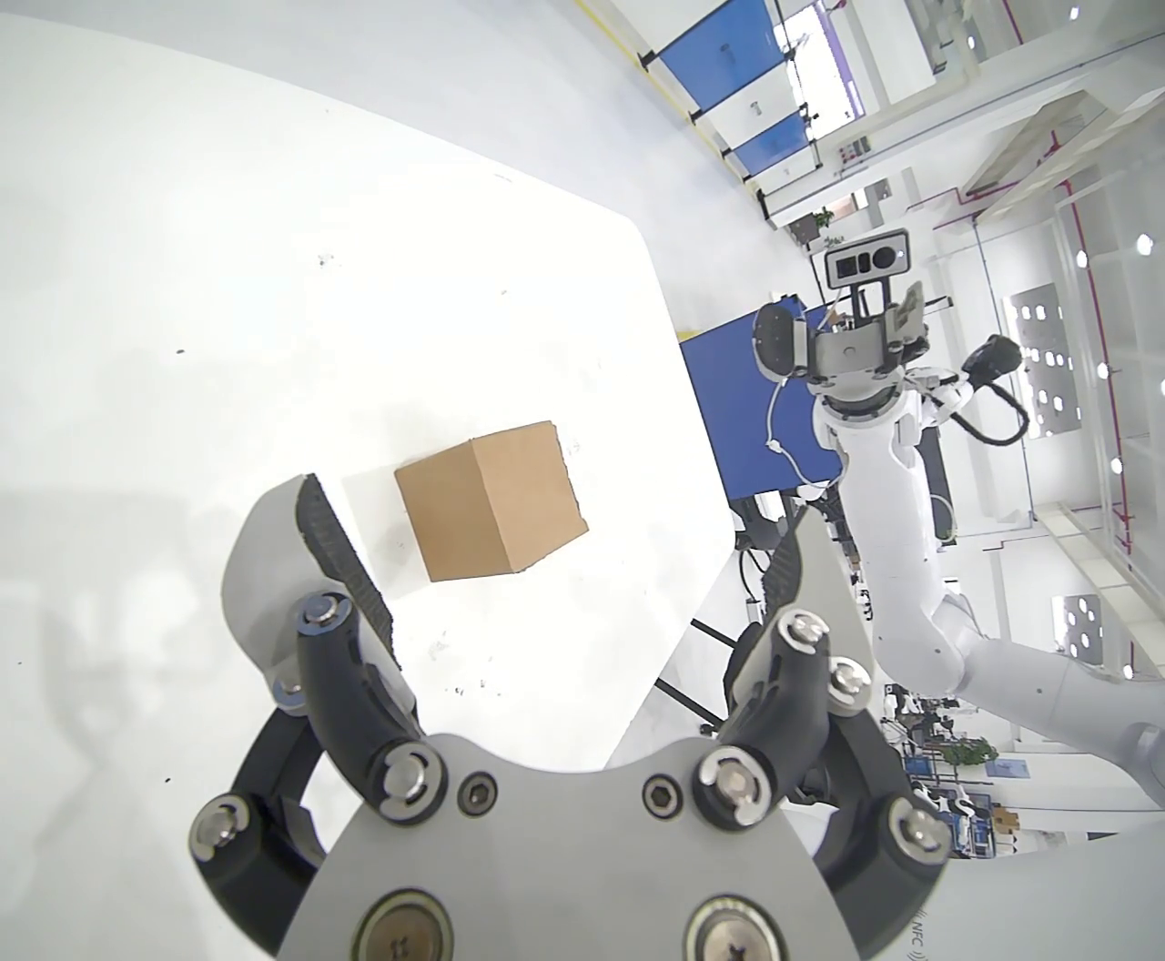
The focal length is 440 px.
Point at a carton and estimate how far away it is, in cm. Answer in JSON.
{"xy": [493, 511], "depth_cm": 25.6}
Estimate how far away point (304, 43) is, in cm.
122.2
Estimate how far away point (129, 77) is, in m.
0.20
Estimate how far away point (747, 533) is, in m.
2.68
